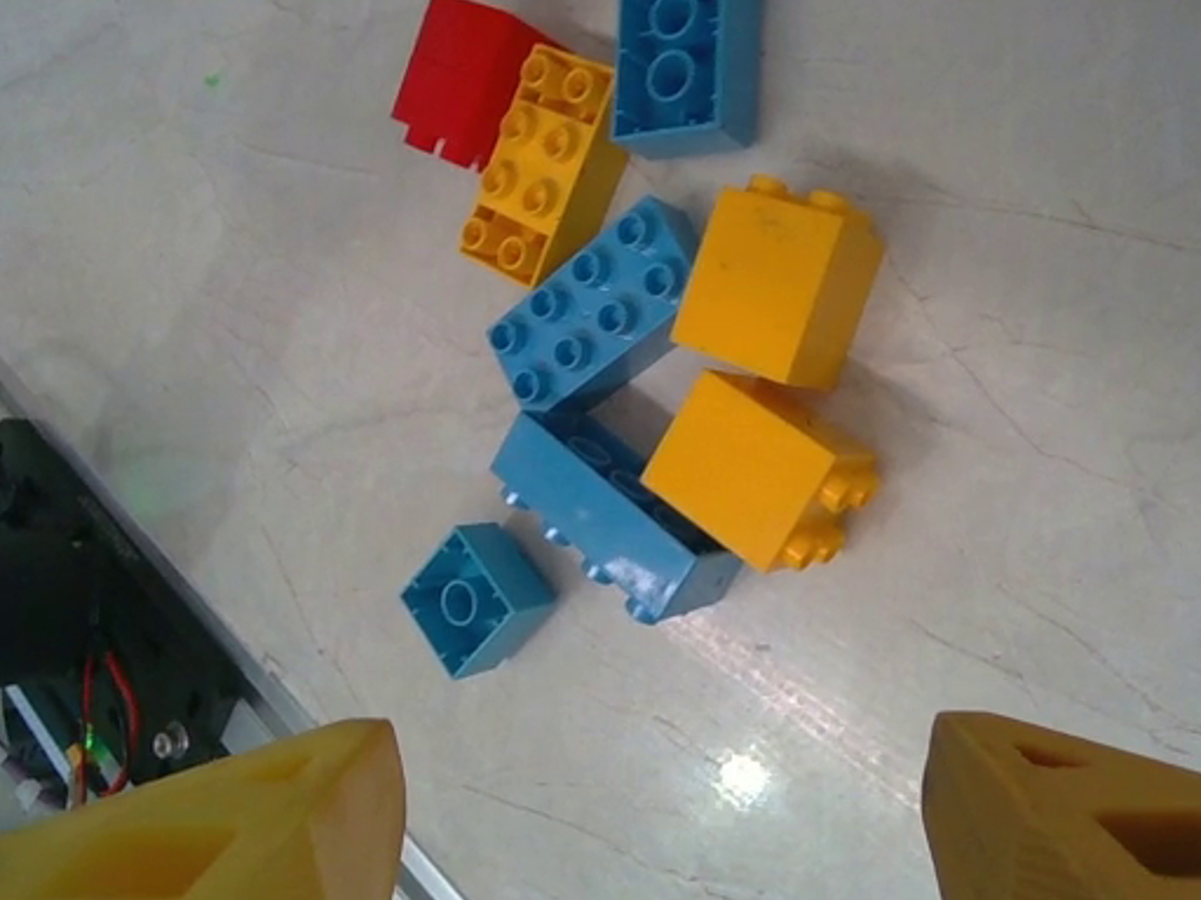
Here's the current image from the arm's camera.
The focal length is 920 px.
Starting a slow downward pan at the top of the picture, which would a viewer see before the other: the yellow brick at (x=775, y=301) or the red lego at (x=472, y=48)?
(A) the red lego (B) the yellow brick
(A) the red lego
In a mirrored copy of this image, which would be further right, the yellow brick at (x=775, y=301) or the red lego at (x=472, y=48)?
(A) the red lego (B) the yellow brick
(A) the red lego
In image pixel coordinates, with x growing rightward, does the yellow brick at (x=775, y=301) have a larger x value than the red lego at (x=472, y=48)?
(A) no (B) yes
(B) yes
